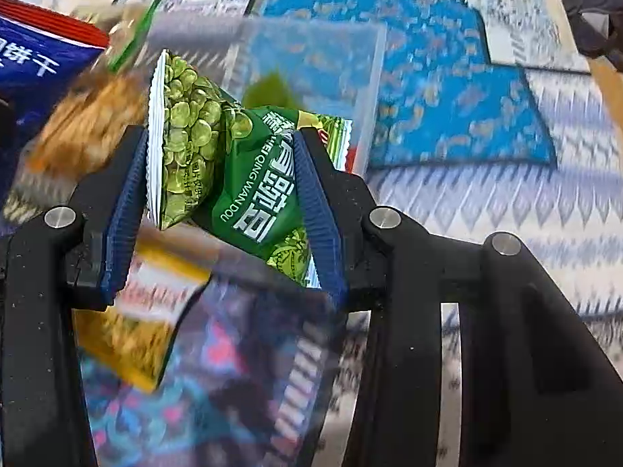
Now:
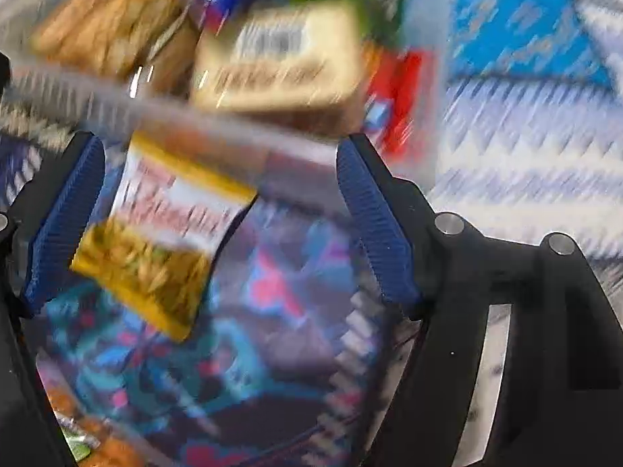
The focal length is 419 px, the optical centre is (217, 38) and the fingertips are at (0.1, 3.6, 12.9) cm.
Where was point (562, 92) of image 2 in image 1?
[499, 170]
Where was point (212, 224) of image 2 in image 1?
[173, 300]
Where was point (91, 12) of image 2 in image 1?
[69, 118]
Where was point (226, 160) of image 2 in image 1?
[185, 248]
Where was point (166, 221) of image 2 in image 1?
[134, 298]
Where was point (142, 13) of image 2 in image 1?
[111, 121]
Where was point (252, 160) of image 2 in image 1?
[206, 248]
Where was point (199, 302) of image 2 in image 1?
[163, 362]
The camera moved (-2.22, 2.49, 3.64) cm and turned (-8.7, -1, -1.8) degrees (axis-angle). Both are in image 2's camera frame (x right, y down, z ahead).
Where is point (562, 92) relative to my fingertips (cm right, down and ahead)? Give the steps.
In image 1: (499, 170)
Lens distortion: too large to triangulate
Depth: about 18.5 cm
Right of the camera: about 20.6 cm
Down from the camera: about 3.2 cm
From the fingertips = (right, down, depth) - fingertips = (20.6, 3.2, 18.5) - (0.1, 3.6, 12.9) = (20.5, -0.4, 5.6) cm
Between the fingers? no
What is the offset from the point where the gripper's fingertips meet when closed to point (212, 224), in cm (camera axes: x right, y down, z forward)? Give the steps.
In image 1: (173, 300)
Lens distortion: too large to triangulate
Depth: about 18.0 cm
Right of the camera: about -0.2 cm
Down from the camera: about 8.6 cm
From the fingertips = (right, down, depth) - fingertips = (-0.2, 8.6, 18.0) - (0.1, 3.6, 12.9) = (-0.3, 5.0, 5.1) cm
Between the fingers? no
